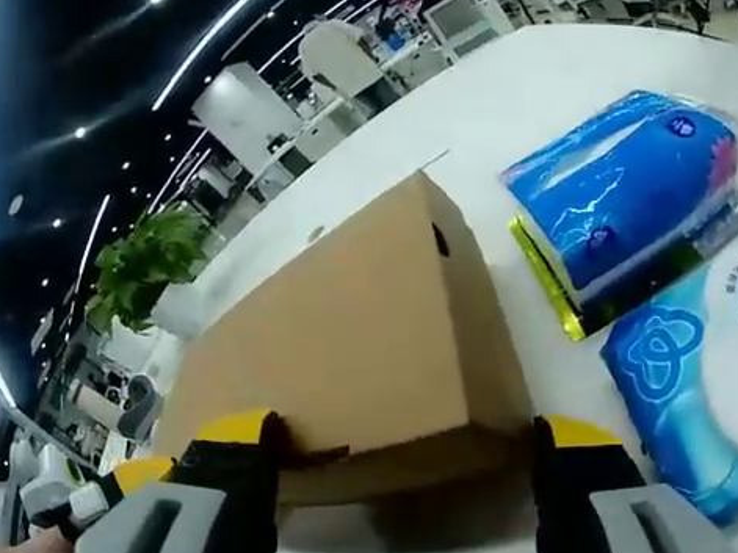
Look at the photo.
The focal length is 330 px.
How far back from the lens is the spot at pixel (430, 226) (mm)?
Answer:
131 millimetres.
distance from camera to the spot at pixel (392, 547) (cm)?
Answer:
13.9 centimetres.
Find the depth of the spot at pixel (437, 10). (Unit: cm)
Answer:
170.7 centimetres.
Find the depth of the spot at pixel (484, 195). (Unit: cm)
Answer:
29.4 centimetres.
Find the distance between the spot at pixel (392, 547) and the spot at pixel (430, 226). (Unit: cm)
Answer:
17.4 centimetres.
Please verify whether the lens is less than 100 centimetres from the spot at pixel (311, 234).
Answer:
Yes.
